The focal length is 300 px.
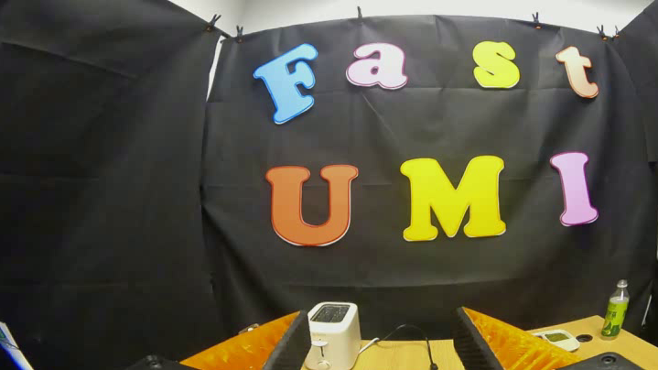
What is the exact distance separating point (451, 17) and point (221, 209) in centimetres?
124.8

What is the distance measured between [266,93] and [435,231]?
849 mm

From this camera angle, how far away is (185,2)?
1274mm

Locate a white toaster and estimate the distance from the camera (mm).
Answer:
(333,336), 563 mm

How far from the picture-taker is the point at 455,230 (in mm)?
847

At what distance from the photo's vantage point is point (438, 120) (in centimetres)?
92.6

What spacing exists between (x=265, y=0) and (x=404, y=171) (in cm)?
160.5

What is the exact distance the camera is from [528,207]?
776 millimetres

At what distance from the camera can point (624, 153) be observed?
64.1 cm

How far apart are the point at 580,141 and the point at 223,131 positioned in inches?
52.50

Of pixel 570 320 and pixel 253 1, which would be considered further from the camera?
pixel 253 1

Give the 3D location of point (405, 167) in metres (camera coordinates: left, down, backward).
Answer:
(-0.247, -0.066, -0.922)

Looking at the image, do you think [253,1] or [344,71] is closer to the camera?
[344,71]

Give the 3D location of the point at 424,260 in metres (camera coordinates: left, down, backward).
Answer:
(-0.290, 0.271, -0.850)

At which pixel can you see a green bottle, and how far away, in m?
(615, 309), 0.397 m

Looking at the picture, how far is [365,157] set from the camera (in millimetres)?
966

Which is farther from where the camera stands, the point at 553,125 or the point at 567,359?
the point at 553,125

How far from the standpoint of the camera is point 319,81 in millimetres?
1049

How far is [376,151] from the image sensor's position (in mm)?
960
